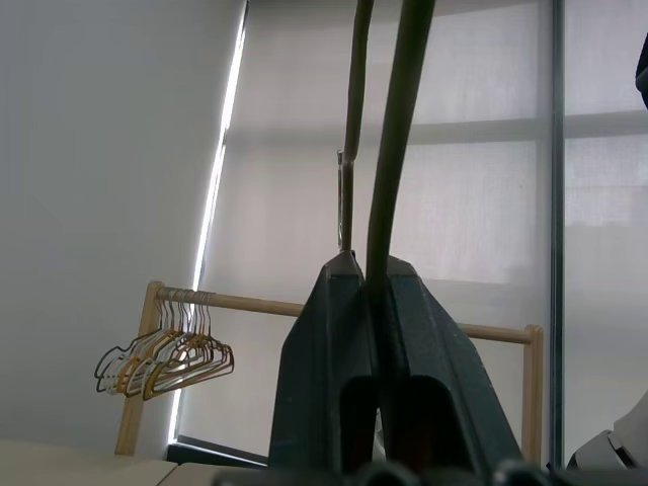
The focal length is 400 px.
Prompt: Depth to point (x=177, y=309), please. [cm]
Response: Relative to the camera, point (x=177, y=309) sits at a depth of 82.4 centimetres.

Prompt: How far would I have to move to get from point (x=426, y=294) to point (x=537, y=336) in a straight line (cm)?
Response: The distance of point (x=426, y=294) from point (x=537, y=336) is about 77.5 centimetres.

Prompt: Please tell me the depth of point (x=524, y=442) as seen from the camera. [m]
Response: Point (x=524, y=442) is at a depth of 0.704 metres.

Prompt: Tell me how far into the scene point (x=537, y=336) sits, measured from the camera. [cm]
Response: From the lens, point (x=537, y=336) is about 73.1 centimetres away.

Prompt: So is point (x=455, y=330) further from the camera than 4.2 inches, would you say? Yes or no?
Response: no

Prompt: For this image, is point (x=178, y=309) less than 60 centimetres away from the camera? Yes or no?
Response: no

